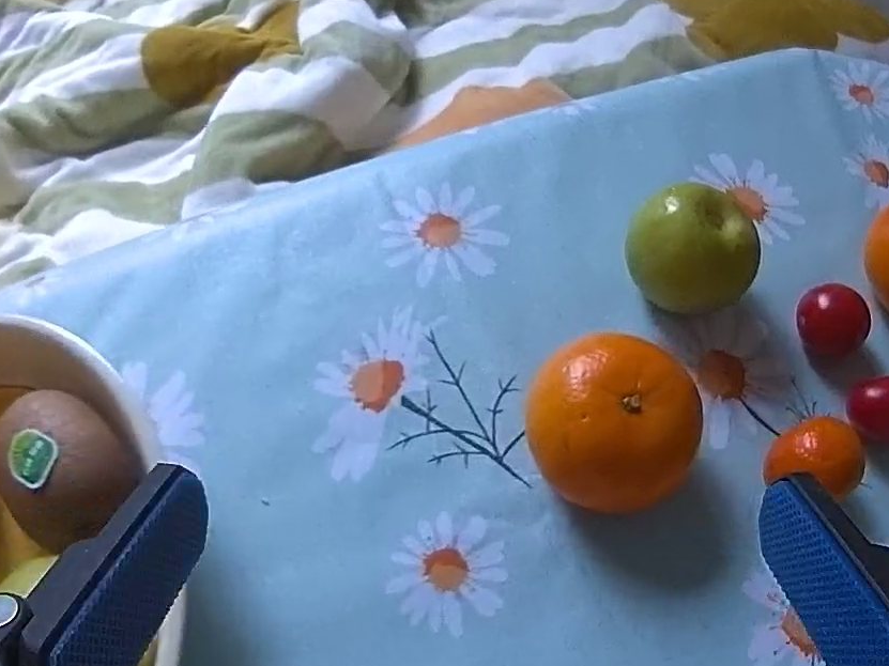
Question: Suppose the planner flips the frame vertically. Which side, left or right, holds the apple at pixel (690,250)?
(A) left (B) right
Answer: B

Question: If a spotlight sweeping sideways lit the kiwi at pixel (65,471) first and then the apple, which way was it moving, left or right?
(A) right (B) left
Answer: A

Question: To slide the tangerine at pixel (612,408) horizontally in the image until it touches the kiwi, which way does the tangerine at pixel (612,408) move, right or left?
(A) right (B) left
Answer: B

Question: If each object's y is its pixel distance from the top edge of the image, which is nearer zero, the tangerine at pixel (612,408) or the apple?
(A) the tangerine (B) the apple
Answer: B

